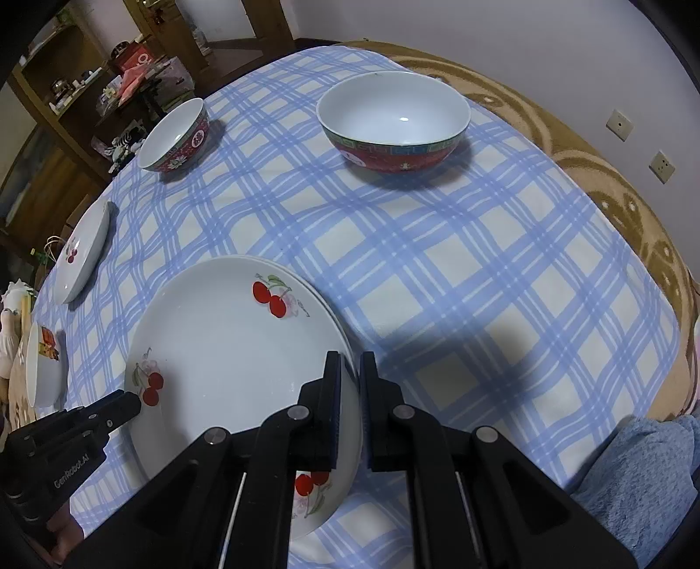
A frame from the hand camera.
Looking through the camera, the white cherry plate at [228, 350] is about 0.169 m away.
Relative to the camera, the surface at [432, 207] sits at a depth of 0.173 m.
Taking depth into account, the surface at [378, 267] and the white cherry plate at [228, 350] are 0.115 m apart.
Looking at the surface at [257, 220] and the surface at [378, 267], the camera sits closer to the surface at [378, 267].
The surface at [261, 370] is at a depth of 0.161 m.
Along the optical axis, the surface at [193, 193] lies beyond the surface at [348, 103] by 0.048 m.
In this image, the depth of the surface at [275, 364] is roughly 0.160 m.
